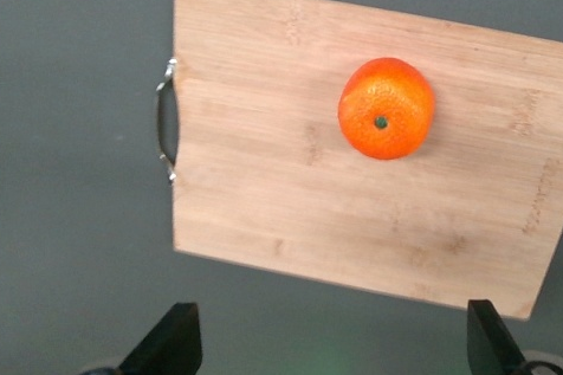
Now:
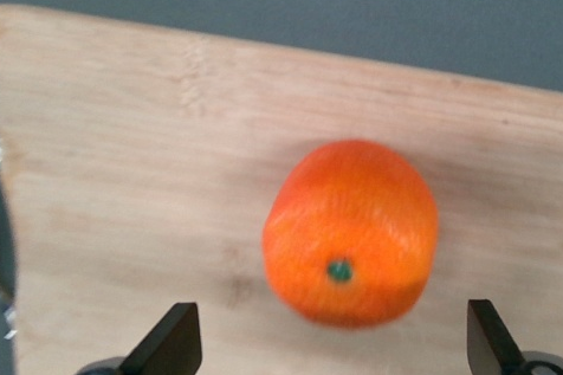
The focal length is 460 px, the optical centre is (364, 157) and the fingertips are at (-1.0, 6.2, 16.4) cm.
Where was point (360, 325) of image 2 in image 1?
[391, 156]
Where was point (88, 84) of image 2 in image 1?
[231, 25]
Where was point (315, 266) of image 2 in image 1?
[368, 119]
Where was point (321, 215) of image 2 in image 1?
[371, 92]
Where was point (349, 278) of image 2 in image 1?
[386, 126]
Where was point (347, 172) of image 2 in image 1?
[385, 70]
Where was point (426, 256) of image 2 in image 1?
[427, 117]
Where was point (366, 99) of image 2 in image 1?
[395, 35]
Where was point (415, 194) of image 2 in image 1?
[421, 85]
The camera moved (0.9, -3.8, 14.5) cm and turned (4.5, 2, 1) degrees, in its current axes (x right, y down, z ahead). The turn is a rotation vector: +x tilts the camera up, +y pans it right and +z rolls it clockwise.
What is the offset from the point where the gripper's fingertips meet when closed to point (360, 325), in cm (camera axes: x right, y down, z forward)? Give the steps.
Same point in image 1: (391, 156)
Lens distortion: small
Without the rotation = (391, 156) rotated by (-4.5, -2, -1) degrees = (375, 192)
Parallax in y = 192 − 325 = -133 px
Pixels from centre = 192 − 157 = 35 px
Depth = (focal length × move down − pixels from centre × move ahead) / parallax = (460 × (-3.8) − 35 × 14.5) / (-133) = (-1748 − 507.5) / (-133) = -2255.5 / (-133) = 17.0 cm
Right of the camera = (x − centre x) × depth / focal length = (360 − 364) × 17.0 / 460 = -0.1 cm
Down from the camera = (y − centre y) × depth / focal length = (325 − 157) × 17.0 / 460 = 6.2 cm
From the fingertips = (right, down, depth) − fingertips = (-0.1, 6.2, 17.0) − (-1.0, 6.2, 16.4) = (0.9, 0.0, 0.6) cm
Would the fingertips close on that exact spot? maybe
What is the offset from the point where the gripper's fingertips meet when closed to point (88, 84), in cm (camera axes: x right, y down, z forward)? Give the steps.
Same point in image 1: (231, 25)
Lens distortion: small
Without the rotation = (231, 25) rotated by (-4.5, -2, -1) degrees = (214, 65)
Parallax in x = 214 − 88 = 126 px
Pixels from centre = 214 − 364 = -150 px
Depth = (focal length × move right − pixels from centre × move ahead) / parallax = (460 × 0.9 − (-150) × 14.5) / 126 = (414 − (-2175)) / 126 = 2589 / 126 = 20.5 cm
Right of the camera = (x − centre x) × depth / focal length = (88 − 364) × 20.5 / 460 = -12.3 cm
Down from the camera = (y − centre y) × depth / focal length = (84 − 157) × 20.5 / 460 = -3.3 cm
From the fingertips = (right, down, depth) − fingertips = (-12.3, -3.3, 20.5) − (-1.0, 6.2, 16.4) = (-11.3, -9.5, 4.1) cm
Would the fingertips close on that exact spot? no
